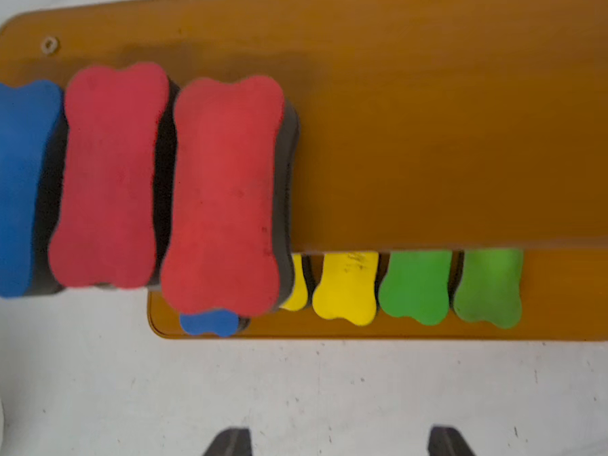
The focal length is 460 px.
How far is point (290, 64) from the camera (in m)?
0.171
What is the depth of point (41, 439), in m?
0.305
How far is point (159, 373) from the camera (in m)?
0.301
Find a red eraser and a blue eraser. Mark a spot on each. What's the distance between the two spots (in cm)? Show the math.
Red eraser: at (226, 269), depth ≈ 14.0 cm
Blue eraser: at (9, 178), depth ≈ 15.7 cm
Gap in the image plane ≈ 8.3 cm
Depth gap = 15.7 - 14.0 = 1.7 cm
Straight-line distance = sqrt(gap in the image plane^2 + depth gap^2) = sqrt(8.3^2 + 1.7^2) = 8.5 cm
